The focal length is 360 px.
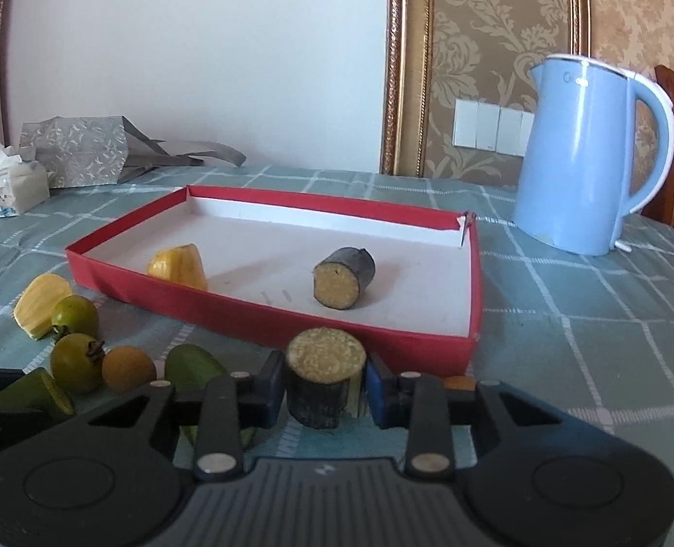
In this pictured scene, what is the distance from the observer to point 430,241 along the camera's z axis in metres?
0.342

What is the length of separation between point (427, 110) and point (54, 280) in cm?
62.5

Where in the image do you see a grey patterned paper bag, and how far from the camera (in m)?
(76,159), 0.497 m

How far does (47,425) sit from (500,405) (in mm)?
186

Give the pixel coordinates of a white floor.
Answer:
(261,267)

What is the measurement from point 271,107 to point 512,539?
0.810m

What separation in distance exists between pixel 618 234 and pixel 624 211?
0.032m

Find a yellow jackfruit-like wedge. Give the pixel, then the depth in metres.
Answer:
[179, 266], 0.226 metres

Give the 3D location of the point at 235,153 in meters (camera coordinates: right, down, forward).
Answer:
(-0.181, -0.216, 0.611)

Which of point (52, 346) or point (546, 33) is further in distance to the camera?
point (546, 33)

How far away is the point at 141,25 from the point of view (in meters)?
0.646

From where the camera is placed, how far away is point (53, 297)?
0.198 metres

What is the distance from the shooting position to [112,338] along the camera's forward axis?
8.29 inches

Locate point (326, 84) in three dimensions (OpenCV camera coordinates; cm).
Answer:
(-1.9, -39.2, 68.7)

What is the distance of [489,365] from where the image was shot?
0.207 meters

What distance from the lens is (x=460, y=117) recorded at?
0.605 m

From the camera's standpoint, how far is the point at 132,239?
1.058 ft

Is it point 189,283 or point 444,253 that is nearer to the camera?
point 189,283

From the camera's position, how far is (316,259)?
0.312m

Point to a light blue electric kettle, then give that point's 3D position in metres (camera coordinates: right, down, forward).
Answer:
(589,157), at (0.291, -0.132, 0.329)

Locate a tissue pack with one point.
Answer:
(8, 191)

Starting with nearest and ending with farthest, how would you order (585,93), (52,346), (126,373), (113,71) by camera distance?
(126,373)
(52,346)
(585,93)
(113,71)
